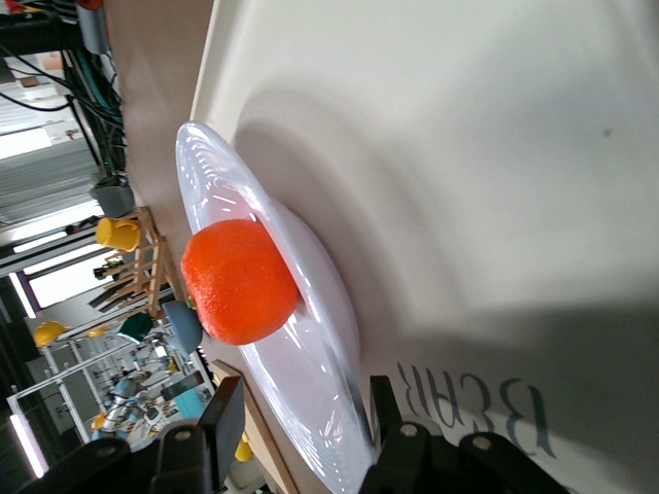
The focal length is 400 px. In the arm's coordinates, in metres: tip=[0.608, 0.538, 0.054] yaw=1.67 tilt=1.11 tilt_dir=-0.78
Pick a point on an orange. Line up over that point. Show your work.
Orange: pixel (241, 283)
Where the gripper would land: (392, 341)
Gap right in the image ~ -0.075 m
Gap up in the image ~ -0.003 m
Image right, in the arm's axes = (cos(yaw), sin(yaw)) = (cos(1.67), sin(1.67)) = (-0.099, 0.995)
Image up, in the arm's axes = (-sin(yaw), cos(yaw)) = (-0.995, -0.099)
Move = gap right * image right + gap up * image up = -0.075 * (-0.099, 0.995) + (-0.003) * (-0.995, -0.099) = (0.010, -0.074) m
Goal = tip + move = (0.608, 0.538) + (0.010, -0.074) = (0.618, 0.464) m
Distance to move = sqrt(0.010**2 + (-0.074)**2) = 0.075 m
Lined up to begin with (within 0.02 m)? 0.075 >= 0.02, so no
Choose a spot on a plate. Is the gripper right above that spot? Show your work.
Plate: pixel (305, 364)
Where the gripper would land: (392, 341)
Gap right in the image ~ -0.062 m
Gap up in the image ~ -0.087 m
Image right, in the arm's axes = (cos(yaw), sin(yaw)) = (cos(1.67), sin(1.67)) = (-0.099, 0.995)
Image up, in the arm's axes = (-sin(yaw), cos(yaw)) = (-0.995, -0.099)
Move = gap right * image right + gap up * image up = -0.062 * (-0.099, 0.995) + (-0.087) * (-0.995, -0.099) = (0.093, -0.053) m
Goal = tip + move = (0.608, 0.538) + (0.093, -0.053) = (0.701, 0.485) m
Distance to move = sqrt(0.093**2 + (-0.053)**2) = 0.107 m
Lined up (within 0.02 m)? 0.107 >= 0.02, so no
